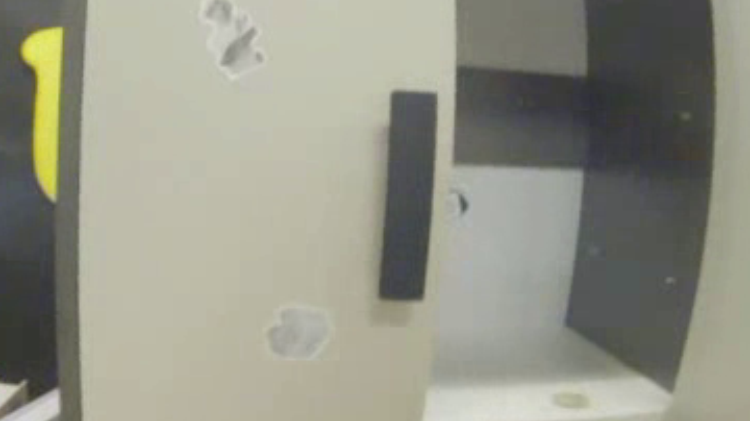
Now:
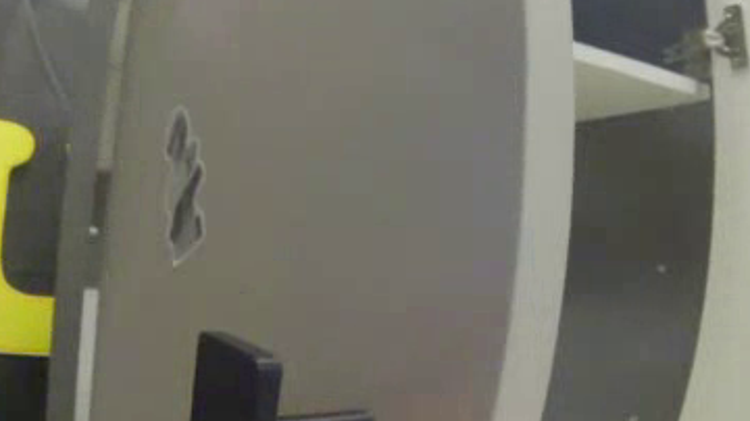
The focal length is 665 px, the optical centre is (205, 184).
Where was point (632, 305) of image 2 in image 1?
[666, 141]
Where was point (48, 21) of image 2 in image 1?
out of view
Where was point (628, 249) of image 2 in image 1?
[661, 102]
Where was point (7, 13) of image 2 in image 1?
out of view
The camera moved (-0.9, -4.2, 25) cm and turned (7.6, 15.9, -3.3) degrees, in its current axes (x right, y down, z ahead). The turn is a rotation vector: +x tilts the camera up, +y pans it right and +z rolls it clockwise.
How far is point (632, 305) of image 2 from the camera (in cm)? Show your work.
Match in image 1: (666, 141)
Lens distortion: too large to triangulate
Depth ≈ 37.8 cm
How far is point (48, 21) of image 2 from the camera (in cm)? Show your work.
Match in image 1: out of view, so can't triangulate
Depth ≈ 70.7 cm
